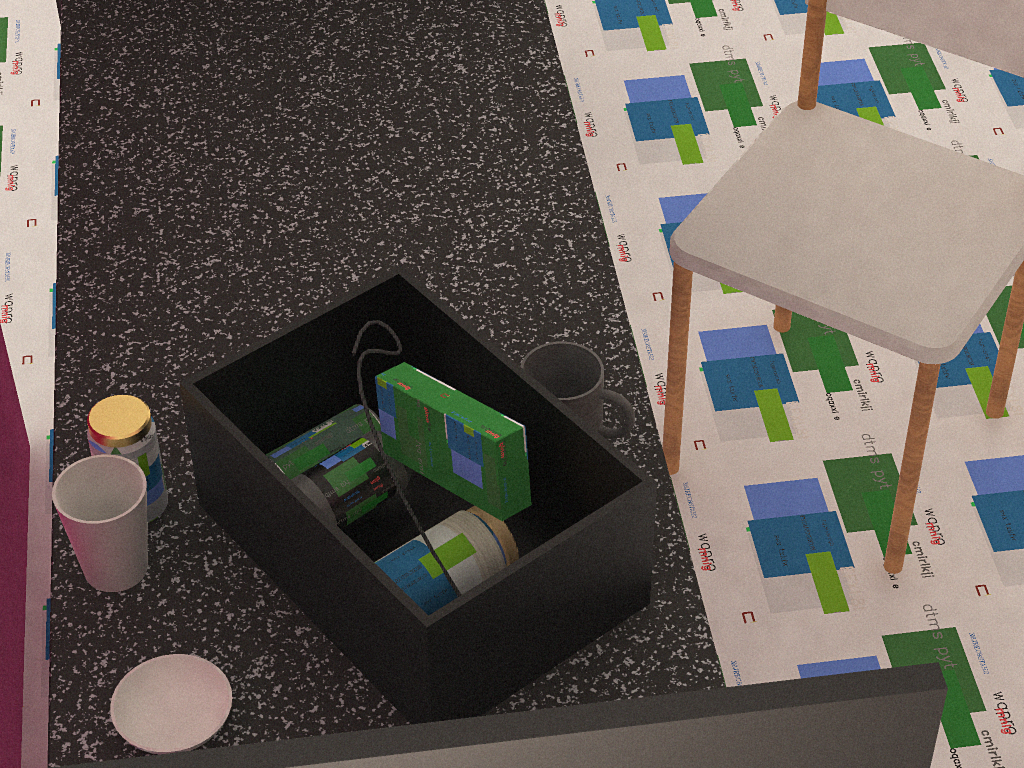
Quick one: depth of point (292, 355)? Measure in m.
2.07 metres
Quick one: depth of the bottle near (352, 480)? Measure in m.
2.02 metres
Quick one: depth of the cup near (97, 499)? Measure in m.
2.04 metres
Quick one: depth of the box near (454, 440)? Measure in m.
1.93 metres
Quick one: depth of point (43, 506)? Measure in m.
3.27 metres
Quick one: depth of point (165, 150)? Measure in m.
2.52 metres
What distance is point (954, 688) from the camera at? Measure in m.
3.01 metres
